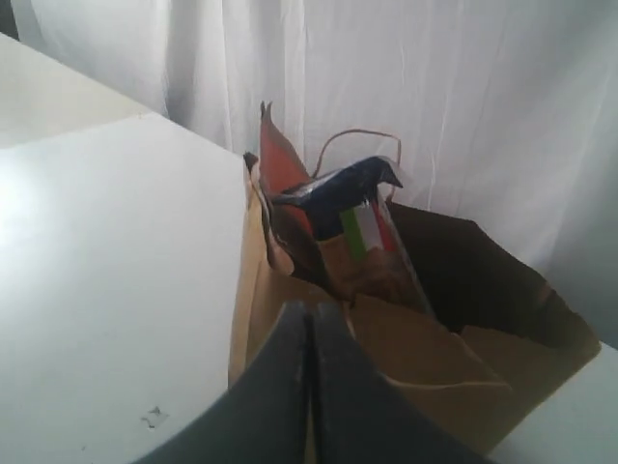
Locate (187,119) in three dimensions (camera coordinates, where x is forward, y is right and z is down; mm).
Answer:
(1342, -327, -241)

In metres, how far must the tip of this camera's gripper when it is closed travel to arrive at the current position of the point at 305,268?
0.190

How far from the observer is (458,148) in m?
0.781

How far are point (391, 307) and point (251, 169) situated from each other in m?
0.172

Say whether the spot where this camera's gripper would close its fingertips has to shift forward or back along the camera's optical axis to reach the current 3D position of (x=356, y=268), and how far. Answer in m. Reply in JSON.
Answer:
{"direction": "forward", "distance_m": 0.181}

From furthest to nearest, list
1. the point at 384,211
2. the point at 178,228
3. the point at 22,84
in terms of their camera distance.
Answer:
the point at 22,84 → the point at 178,228 → the point at 384,211

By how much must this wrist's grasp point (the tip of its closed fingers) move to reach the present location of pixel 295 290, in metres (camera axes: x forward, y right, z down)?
(0.188, -0.006, 0.021)

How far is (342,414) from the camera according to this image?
72 millimetres

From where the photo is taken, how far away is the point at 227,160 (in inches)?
40.49

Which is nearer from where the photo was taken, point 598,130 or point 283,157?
point 283,157

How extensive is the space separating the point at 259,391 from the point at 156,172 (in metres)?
0.936

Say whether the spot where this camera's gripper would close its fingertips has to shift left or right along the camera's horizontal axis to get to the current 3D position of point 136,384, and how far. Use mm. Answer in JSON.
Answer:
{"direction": "left", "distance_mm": 189}

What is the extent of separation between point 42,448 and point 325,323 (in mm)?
502

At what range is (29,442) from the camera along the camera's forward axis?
0.478 metres

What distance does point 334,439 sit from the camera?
0.214 feet

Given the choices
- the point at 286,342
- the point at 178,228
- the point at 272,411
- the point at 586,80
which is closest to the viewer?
the point at 272,411

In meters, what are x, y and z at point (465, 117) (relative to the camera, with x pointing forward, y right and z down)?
(0.750, 0.253, -0.137)

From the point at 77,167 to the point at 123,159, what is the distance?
0.088 metres

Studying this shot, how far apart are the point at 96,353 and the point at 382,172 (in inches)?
17.78

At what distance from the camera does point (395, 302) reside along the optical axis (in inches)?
12.43

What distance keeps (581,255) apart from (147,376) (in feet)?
1.979

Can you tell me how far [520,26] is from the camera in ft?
2.144

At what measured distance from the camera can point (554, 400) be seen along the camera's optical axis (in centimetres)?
55.5

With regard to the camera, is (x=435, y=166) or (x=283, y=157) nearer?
(x=283, y=157)

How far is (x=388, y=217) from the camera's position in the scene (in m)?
0.314

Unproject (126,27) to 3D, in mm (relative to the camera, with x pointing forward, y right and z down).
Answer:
(1402, -520, -517)

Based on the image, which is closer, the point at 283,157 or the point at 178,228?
the point at 283,157
